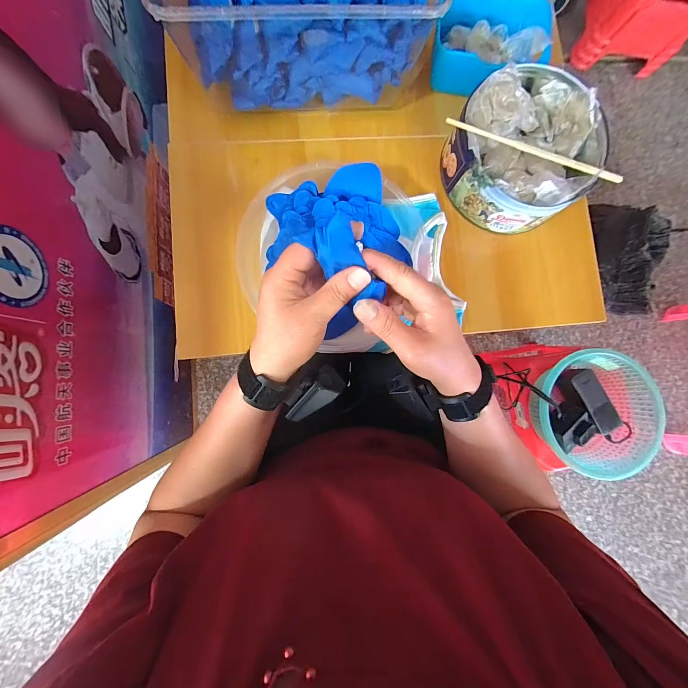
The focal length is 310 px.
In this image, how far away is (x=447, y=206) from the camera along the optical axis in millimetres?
433

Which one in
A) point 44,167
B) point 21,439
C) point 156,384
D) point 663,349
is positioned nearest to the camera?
point 21,439

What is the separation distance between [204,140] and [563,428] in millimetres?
758

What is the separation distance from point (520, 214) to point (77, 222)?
24.20 inches

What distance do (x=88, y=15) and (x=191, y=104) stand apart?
0.303 m

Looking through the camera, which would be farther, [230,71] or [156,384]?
[156,384]

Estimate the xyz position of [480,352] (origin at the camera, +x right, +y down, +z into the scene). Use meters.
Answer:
(0.413, 0.027, 0.931)

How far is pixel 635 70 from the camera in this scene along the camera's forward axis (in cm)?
99.3

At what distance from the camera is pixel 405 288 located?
0.247 meters

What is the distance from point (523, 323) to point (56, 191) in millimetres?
667

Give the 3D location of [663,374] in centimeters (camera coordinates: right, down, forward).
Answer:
(95.0, 9.0, 92.2)

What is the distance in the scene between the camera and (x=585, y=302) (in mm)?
442

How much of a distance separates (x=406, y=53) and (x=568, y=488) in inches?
42.53

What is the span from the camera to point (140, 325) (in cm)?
58.3

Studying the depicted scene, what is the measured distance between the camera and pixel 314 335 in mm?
254

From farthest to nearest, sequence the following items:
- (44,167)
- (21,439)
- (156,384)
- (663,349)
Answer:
1. (663,349)
2. (156,384)
3. (44,167)
4. (21,439)

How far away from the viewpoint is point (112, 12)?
553 millimetres

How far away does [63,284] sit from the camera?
16.17 inches

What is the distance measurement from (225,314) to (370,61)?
0.351 m

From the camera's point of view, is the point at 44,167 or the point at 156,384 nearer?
the point at 44,167

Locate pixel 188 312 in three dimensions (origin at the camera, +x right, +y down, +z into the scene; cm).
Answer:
(-19.7, -4.0, 38.4)

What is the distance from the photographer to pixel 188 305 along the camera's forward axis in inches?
15.16
